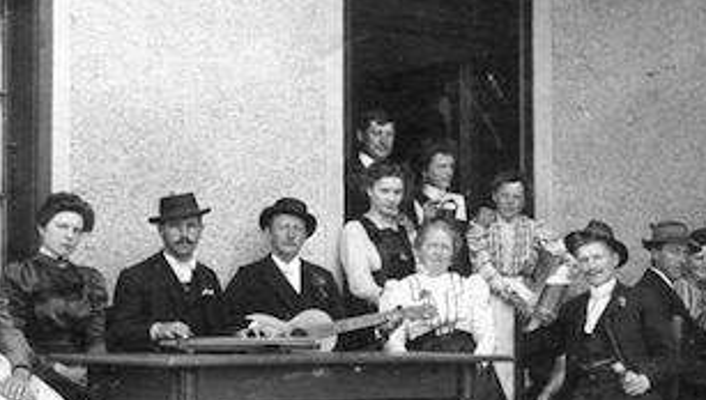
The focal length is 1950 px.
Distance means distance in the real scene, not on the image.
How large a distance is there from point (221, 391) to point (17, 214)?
74.1 inches

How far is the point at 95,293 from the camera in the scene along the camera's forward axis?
898cm

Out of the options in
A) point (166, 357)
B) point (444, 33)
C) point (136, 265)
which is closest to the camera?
point (166, 357)

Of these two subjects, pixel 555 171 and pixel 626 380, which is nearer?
pixel 626 380

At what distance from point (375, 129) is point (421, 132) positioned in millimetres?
1068

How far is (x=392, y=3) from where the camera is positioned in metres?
10.8

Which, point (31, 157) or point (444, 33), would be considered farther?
point (444, 33)

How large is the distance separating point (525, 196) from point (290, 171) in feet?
4.12

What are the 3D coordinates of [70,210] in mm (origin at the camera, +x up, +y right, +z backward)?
(-47, -1266, -8847)

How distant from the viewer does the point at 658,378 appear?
862 cm

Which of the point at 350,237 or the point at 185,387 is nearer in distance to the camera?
the point at 185,387

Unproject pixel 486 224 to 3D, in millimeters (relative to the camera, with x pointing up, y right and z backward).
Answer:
(-128, 707, -10327)

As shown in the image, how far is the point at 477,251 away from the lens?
404 inches

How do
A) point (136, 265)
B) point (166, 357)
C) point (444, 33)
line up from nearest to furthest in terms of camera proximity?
1. point (166, 357)
2. point (136, 265)
3. point (444, 33)

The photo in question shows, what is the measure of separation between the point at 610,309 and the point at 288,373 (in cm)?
158

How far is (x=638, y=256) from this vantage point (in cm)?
1161

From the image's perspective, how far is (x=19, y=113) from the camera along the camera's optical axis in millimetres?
9440

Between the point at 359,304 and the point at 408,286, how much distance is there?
21.3 inches

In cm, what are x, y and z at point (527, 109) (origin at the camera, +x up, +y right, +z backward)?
(53, 101, -1123)

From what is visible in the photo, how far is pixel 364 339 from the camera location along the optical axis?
9.66 m

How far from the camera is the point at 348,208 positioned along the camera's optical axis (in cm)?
1036

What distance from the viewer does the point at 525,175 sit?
1098 cm

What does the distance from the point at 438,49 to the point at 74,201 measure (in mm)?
2930
